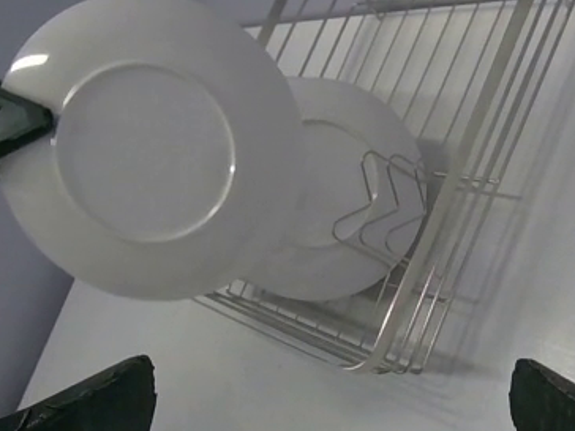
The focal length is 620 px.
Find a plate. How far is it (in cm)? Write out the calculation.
Position in the image: (161, 187)
Edges: (43, 139), (301, 154)
Span in the image = sqrt((301 - 43)^2 + (154 - 139)^2) = 258 px
Physical span ≈ 16.5 cm
Distance = focal length * physical span / span in the image = 620 * 16.5 / 258 = 39.7 cm
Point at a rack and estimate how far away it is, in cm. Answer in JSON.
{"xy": [439, 13], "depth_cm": 64.9}
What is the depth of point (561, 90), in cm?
53.2
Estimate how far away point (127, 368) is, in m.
0.13
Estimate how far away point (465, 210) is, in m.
0.55
